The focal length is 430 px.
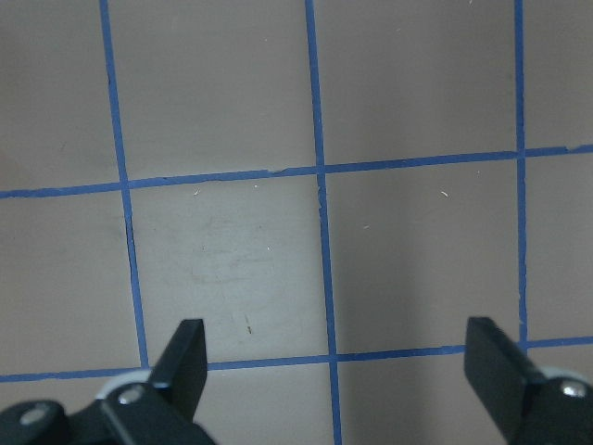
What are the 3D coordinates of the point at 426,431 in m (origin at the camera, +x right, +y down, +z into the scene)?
(0.158, 0.272, 0.559)

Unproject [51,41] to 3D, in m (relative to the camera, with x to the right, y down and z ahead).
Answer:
(-0.300, -0.213, 0.512)

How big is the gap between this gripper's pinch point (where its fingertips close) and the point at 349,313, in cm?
39.5

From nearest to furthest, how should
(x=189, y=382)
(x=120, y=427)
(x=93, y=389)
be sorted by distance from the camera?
(x=120, y=427) → (x=189, y=382) → (x=93, y=389)

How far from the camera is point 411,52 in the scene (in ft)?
1.67

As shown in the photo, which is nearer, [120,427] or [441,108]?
[120,427]

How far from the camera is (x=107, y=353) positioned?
554mm

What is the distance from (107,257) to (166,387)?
1.578 ft

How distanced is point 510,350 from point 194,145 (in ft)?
1.52

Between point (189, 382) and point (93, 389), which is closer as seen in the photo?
point (189, 382)

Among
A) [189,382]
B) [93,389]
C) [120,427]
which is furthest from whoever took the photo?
[93,389]

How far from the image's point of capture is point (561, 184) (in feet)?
1.71

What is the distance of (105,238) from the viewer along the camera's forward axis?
537 mm

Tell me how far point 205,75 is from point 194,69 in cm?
1.5

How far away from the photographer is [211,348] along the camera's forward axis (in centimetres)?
55.1

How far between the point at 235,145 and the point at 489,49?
0.32 metres

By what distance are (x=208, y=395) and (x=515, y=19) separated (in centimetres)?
59.2

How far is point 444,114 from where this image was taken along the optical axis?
1.690 feet

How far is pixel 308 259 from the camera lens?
0.54 m

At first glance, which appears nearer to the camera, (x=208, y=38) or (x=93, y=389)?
(x=208, y=38)

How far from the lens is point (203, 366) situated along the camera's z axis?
0.14 metres

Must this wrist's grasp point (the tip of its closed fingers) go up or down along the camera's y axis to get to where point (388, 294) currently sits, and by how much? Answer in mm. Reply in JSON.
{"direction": "down", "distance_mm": 53}

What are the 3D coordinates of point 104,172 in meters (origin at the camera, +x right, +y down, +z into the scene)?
(-0.244, -0.059, 0.528)

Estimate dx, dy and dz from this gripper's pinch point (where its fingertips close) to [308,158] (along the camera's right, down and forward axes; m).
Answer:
(-0.007, -0.115, 0.364)

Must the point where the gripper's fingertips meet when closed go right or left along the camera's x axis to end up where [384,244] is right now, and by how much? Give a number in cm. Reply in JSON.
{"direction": "right", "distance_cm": 8.7}

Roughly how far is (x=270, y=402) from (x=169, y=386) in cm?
49.0

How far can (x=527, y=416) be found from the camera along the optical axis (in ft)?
0.28
